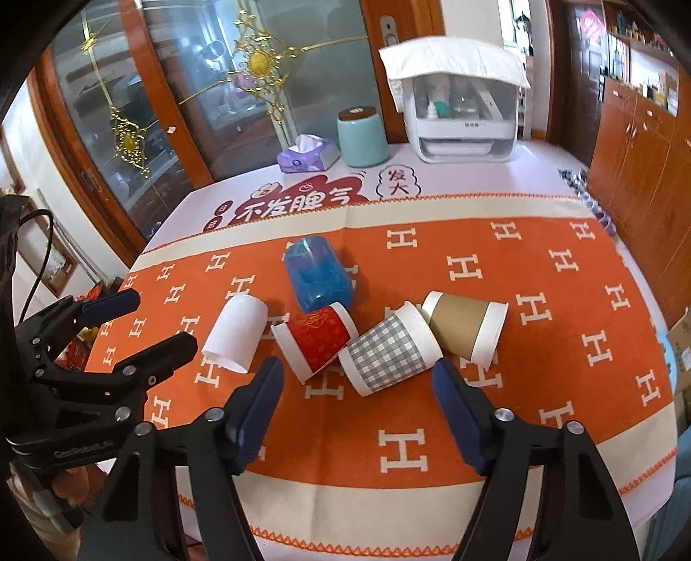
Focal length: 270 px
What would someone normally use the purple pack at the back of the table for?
Dispensing tissues
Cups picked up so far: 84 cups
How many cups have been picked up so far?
So far, 84 cups have been picked up.
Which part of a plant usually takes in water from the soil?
The roots
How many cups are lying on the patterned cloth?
Five cups
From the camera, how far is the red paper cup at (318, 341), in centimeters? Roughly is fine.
about 27 centimeters
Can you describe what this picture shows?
Black gripper jaws reach over a table with an orange and cream cloth, where several cups lie on their sides in front of a tissue pack, a teal container and a white bin with a cloth on top.
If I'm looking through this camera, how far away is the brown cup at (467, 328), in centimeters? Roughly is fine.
about 24 centimeters
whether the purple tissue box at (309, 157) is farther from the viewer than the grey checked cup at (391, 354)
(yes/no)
yes
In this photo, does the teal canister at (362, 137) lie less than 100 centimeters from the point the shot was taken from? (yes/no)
yes
